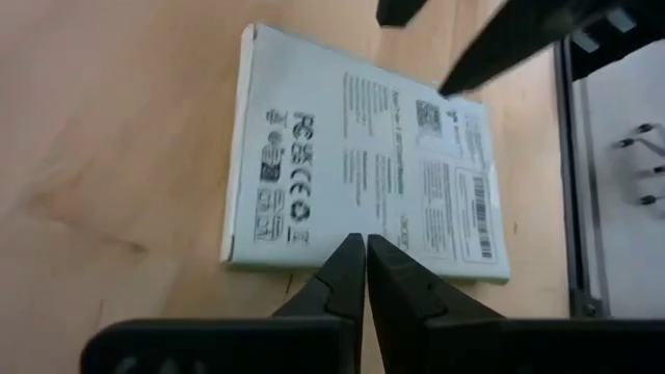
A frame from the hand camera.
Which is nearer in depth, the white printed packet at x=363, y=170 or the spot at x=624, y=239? the white printed packet at x=363, y=170
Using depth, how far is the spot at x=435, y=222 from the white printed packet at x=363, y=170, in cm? around 3.6 centimeters
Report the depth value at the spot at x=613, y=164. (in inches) around 81.3 inches
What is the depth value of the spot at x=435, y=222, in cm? around 13.0 centimeters
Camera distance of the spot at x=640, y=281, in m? around 1.819 meters
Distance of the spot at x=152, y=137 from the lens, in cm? around 10.4 centimeters
